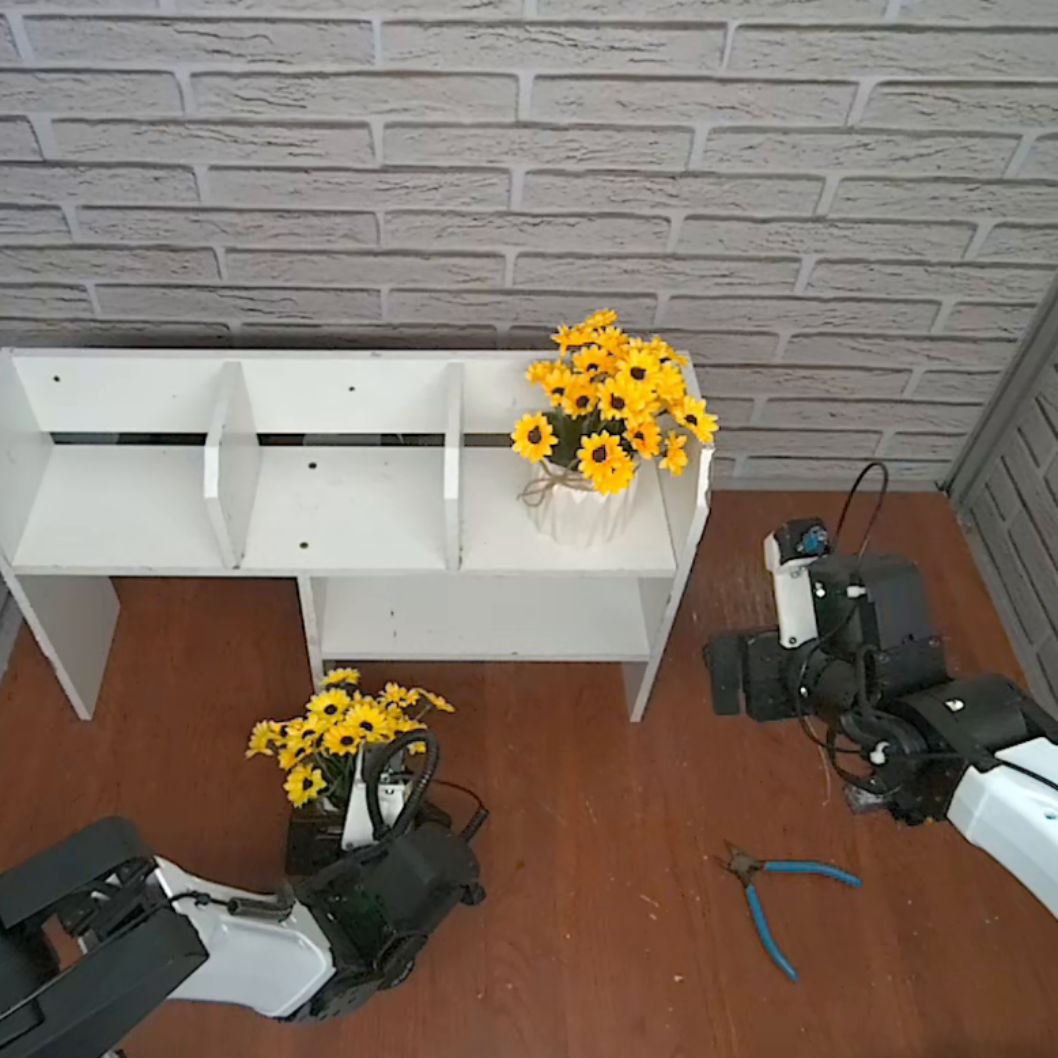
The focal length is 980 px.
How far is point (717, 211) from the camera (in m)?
1.00
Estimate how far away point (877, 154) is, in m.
0.95
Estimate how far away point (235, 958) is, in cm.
54.6
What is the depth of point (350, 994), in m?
0.67
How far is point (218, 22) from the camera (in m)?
0.86
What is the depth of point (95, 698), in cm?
102.7
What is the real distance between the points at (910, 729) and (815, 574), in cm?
11.5
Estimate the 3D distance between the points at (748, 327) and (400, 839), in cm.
68.8
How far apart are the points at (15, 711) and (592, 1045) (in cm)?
66.6
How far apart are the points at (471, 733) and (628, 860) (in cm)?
19.9
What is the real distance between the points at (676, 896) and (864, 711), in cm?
37.3
